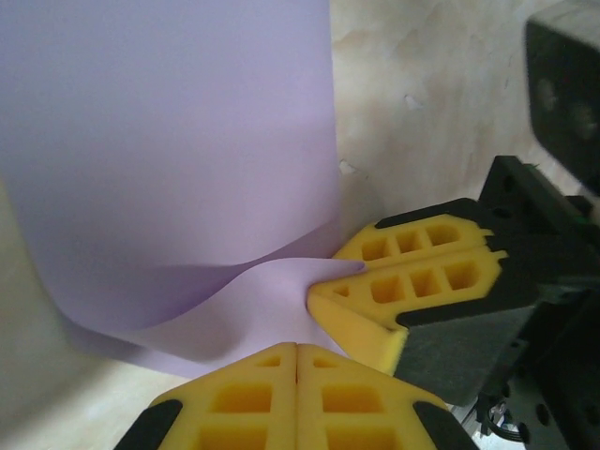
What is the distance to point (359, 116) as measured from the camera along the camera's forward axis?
14.6 cm

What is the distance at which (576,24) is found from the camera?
90 millimetres

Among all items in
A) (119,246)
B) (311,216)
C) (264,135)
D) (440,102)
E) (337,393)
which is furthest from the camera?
(440,102)

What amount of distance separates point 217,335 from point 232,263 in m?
0.023

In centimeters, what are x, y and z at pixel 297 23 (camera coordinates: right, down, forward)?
(0.1, -6.5, 11.7)

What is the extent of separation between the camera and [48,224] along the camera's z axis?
8.1cm

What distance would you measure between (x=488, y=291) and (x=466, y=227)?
0.029m

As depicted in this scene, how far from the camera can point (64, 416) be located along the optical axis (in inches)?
3.57

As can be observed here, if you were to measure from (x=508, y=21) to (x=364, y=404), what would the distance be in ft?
0.822

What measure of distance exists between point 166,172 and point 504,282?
0.329ft

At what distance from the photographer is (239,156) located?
0.112 m

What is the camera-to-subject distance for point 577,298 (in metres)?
0.104

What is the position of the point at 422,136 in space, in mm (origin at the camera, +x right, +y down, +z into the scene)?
(63, -45, 179)

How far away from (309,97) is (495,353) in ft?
0.334

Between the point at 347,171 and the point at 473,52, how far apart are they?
0.120m

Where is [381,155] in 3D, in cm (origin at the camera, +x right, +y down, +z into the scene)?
(3.8, -3.2, 15.9)

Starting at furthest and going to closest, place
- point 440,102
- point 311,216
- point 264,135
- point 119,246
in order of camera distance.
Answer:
point 440,102 → point 311,216 → point 264,135 → point 119,246

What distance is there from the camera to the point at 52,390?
0.288ft

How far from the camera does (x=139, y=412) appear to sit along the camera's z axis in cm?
10.4

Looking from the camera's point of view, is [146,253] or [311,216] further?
[311,216]

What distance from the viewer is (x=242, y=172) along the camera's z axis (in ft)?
0.372

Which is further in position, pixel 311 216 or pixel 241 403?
pixel 311 216

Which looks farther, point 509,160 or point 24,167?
point 509,160
